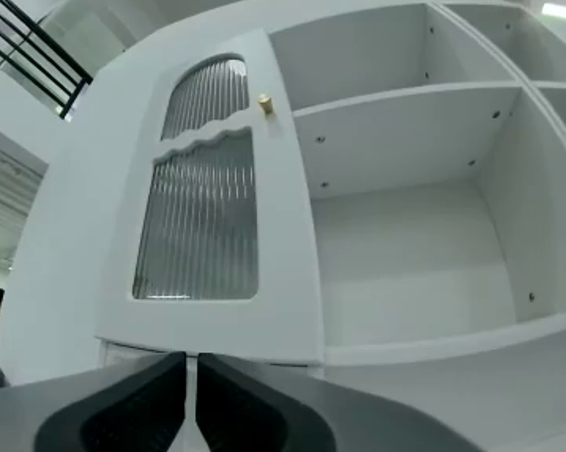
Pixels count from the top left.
* **farther-by pixel (26, 185) vs pixel (213, 90):** 39.0 inches.
* **distance camera to pixel (339, 307):** 17.6 inches.
* **camera range to pixel (35, 344):** 20.2 inches.
* **distance from camera to pixel (245, 189):** 11.6 inches.
* **farther item, pixel (79, 142) vs pixel (349, 340):** Pixel (79, 142).
